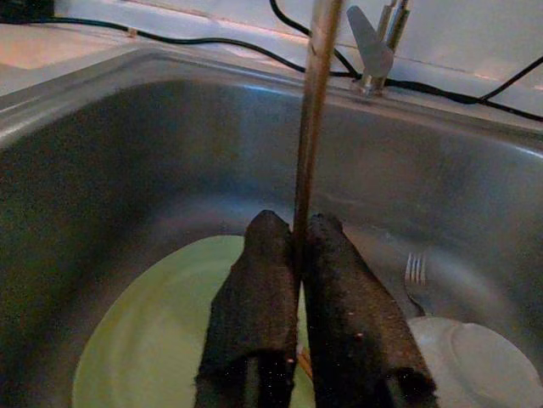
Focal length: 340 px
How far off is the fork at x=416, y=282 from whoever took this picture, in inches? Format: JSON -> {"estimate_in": 16.0}
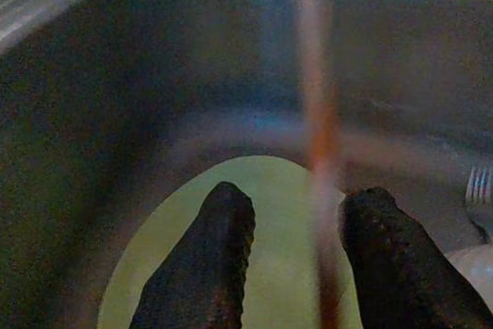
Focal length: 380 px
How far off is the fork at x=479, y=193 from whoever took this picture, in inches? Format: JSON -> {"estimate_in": 15.3}
